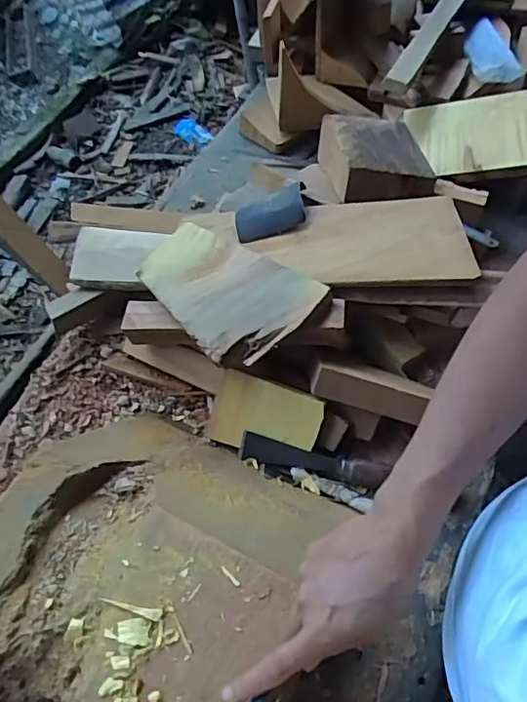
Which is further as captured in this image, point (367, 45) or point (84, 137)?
point (84, 137)

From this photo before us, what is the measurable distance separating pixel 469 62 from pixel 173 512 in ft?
3.40

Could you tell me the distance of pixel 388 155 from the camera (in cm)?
80.2

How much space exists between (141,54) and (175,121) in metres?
0.28

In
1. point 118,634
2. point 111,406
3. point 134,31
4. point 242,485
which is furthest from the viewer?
point 134,31

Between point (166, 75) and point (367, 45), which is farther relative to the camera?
point (166, 75)

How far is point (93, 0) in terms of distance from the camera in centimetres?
195.5

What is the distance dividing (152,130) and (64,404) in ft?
4.87

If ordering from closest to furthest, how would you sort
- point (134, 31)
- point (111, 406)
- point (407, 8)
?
1. point (111, 406)
2. point (407, 8)
3. point (134, 31)

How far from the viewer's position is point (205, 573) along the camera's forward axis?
0.48m

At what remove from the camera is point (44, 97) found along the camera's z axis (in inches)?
85.70

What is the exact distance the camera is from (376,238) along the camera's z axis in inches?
28.21

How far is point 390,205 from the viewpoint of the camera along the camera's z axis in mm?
744

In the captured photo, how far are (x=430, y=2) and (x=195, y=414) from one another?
1.07 metres

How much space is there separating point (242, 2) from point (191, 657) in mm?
2084

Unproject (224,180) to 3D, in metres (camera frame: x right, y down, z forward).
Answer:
(-0.072, -0.318, 1.026)

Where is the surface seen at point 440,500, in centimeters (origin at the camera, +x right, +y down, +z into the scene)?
(12.2, 10.3, 37.8)

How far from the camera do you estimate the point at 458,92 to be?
1.05 meters

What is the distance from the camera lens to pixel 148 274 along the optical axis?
71.8cm

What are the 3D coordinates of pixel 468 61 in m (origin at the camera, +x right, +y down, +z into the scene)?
(0.404, -0.569, 1.080)

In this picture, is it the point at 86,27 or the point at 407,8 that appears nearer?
the point at 407,8

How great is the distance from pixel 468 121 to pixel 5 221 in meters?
1.05

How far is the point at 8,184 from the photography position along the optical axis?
72.62 inches
